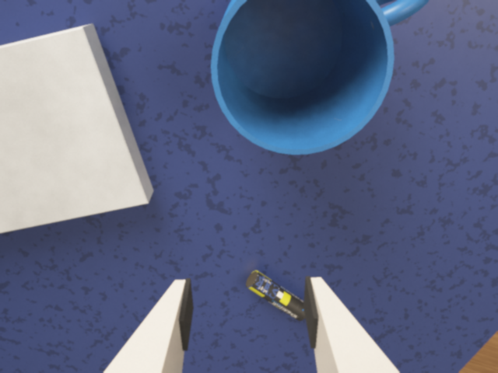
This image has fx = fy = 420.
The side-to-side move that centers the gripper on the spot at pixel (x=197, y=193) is 1.6 inches left.
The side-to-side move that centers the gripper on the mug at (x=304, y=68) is 1.7 inches right.
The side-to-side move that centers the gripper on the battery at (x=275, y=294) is 1.1 inches right.
